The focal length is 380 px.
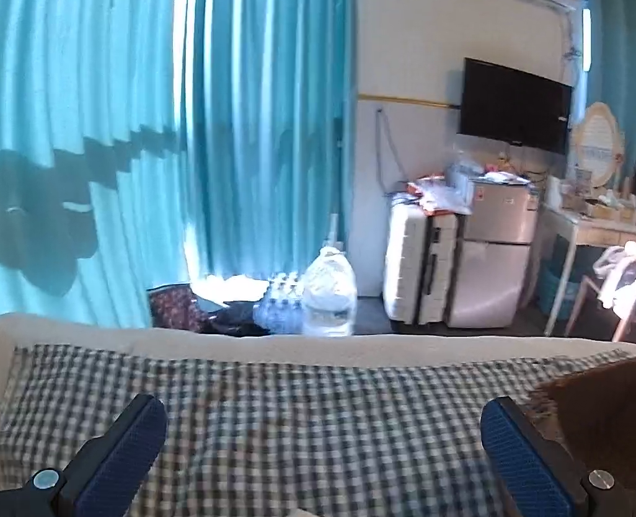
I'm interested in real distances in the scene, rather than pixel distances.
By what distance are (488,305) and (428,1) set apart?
5.598ft

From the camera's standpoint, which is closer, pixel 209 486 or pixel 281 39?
pixel 209 486

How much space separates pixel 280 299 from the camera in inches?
72.58

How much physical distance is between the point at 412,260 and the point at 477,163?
0.729 metres

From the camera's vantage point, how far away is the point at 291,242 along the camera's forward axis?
2277 millimetres

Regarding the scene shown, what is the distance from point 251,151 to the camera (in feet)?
6.863

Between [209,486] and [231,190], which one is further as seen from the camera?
[231,190]

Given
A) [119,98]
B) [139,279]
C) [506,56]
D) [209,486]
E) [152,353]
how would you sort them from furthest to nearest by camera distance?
1. [506,56]
2. [139,279]
3. [119,98]
4. [152,353]
5. [209,486]

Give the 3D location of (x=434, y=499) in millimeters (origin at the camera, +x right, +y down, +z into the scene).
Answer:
(122, 248, 328)

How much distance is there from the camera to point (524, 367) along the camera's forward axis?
0.516 meters

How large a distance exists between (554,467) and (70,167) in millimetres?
1237

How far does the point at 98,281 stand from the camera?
112.7 cm

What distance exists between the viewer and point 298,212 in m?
2.205

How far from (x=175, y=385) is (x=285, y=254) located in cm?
185.6

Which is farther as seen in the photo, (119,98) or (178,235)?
(178,235)

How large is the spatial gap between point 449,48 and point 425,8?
0.864 ft

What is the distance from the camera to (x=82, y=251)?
1031 millimetres

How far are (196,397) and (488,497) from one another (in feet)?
1.214

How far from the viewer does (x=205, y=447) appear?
389 mm

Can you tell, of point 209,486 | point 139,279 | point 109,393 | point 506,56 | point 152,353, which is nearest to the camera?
point 209,486

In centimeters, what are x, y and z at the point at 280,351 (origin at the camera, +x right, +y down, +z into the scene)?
(-5.6, 13.7, 55.8)

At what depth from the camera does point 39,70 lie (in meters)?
0.740

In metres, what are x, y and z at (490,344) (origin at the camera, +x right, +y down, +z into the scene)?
(0.293, 0.143, 0.593)
